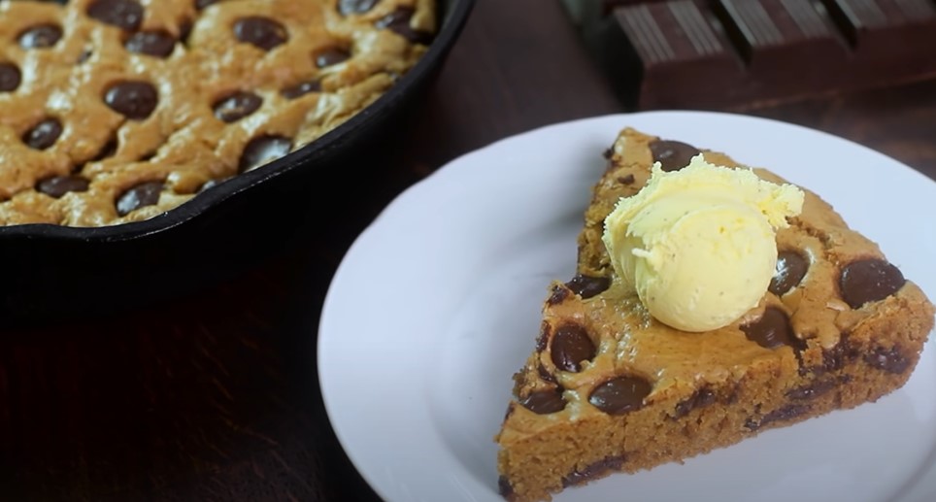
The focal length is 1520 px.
Query: the scoop of vanilla ice cream, width
Result: 42 millimeters
Query: I need the length of the chocolate chip seen at (869,282).
Result: 14 millimeters
Query: What is the depth value of the chocolate chip seen at (869,282)?
Result: 328 millimeters
